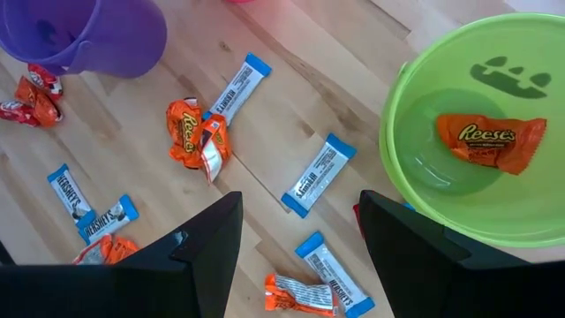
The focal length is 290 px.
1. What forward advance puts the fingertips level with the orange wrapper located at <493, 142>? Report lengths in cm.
The orange wrapper located at <493, 142>: 15.0 cm.
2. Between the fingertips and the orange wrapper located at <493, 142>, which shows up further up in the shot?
The orange wrapper located at <493, 142> is further up in the shot.
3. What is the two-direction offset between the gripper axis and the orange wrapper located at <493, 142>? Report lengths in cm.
You'd move 18.1 cm right and 2.2 cm down.
